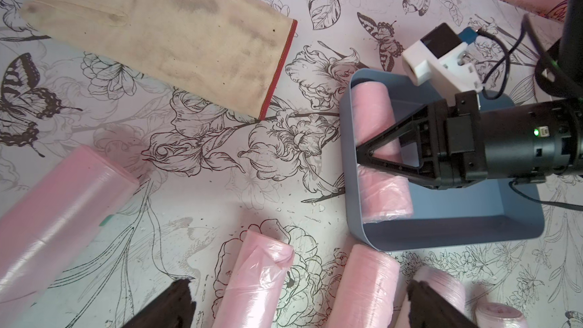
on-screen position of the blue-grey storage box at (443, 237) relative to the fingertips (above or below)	above
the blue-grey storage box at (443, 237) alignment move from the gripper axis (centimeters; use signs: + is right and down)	17, 10
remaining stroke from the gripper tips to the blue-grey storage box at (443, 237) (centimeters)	14
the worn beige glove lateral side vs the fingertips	left
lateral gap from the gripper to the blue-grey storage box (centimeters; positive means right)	17
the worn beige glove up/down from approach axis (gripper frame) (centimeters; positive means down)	-10
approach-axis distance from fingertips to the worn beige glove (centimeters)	19
